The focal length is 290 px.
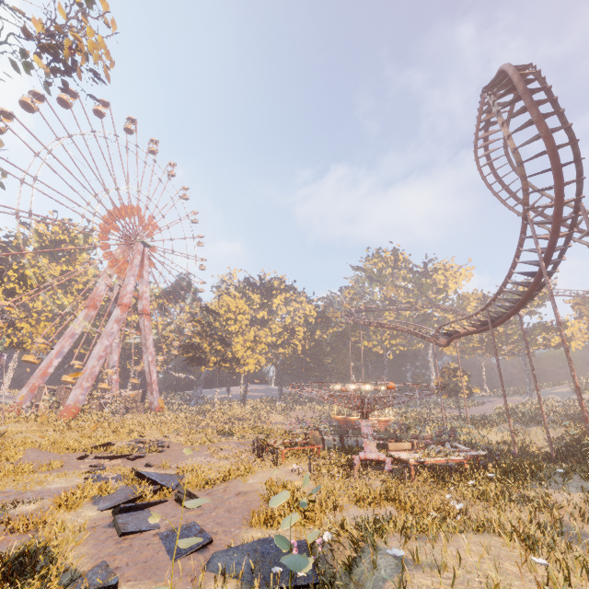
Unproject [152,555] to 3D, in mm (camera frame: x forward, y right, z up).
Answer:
(6676, -3223, -5914)

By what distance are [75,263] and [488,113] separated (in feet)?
262

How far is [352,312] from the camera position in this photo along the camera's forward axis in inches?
2254

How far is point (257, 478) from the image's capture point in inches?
476

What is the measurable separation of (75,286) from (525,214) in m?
76.0

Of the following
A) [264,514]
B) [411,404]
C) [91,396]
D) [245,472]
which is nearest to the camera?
[264,514]

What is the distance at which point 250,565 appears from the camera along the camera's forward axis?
609cm

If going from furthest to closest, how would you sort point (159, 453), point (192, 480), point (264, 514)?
1. point (159, 453)
2. point (192, 480)
3. point (264, 514)

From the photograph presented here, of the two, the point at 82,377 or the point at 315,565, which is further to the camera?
the point at 82,377

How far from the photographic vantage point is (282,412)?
5269 centimetres

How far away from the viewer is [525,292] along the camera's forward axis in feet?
60.0

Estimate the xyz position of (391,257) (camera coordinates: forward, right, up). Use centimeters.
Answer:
(7812, 2576, 989)

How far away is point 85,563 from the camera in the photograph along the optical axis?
6.28 meters

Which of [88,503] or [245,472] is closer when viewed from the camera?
[88,503]

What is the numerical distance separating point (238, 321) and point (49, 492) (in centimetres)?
3819

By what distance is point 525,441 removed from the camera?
27.5 m

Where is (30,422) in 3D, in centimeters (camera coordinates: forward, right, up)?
(2644, -2367, -1153)

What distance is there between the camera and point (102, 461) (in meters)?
15.6

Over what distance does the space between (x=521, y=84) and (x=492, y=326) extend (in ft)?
48.6

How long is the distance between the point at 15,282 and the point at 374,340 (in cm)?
7240

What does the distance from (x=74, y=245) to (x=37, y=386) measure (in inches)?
1580

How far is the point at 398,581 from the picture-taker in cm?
405

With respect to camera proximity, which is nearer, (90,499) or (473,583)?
(473,583)
